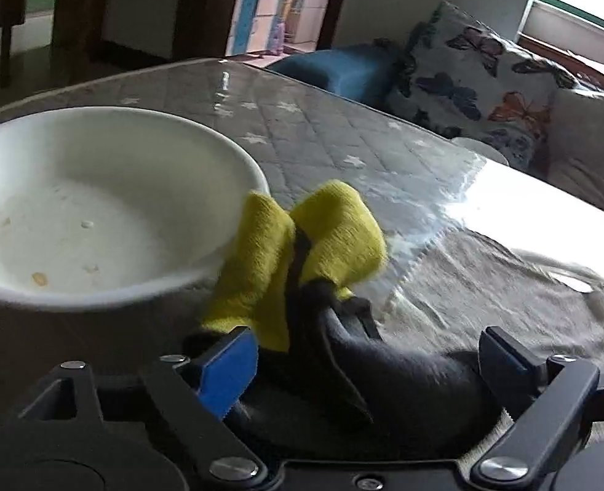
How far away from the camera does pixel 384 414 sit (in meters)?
0.169

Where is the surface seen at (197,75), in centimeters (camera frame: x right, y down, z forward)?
(-14.3, -22.0, 57.2)

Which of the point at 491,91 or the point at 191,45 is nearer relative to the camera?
the point at 491,91

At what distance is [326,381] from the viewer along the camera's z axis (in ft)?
0.581

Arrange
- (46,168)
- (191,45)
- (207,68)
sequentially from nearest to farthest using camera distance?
(46,168) < (207,68) < (191,45)

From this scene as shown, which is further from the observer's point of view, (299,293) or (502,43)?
(502,43)

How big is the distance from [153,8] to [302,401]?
8.803ft

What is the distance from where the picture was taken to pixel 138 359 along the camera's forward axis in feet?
0.665

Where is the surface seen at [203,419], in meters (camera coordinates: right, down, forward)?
(-0.017, 0.028, 0.071)

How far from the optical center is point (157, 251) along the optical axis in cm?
26.3

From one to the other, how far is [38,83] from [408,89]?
2005mm

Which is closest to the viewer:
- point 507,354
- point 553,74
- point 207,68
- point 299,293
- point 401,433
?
point 507,354

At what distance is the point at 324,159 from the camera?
0.428 metres

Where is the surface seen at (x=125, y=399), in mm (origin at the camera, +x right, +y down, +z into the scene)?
(-33, 28, 78)

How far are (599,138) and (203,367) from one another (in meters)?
1.679

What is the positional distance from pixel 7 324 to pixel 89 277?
0.055 meters

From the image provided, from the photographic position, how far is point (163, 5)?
2.260 meters

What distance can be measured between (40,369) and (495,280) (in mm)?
296

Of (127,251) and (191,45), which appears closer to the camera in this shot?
(127,251)

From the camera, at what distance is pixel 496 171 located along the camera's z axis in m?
0.504

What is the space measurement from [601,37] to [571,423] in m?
2.521

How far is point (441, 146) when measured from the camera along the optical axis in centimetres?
53.4

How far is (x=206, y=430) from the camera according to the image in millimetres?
67
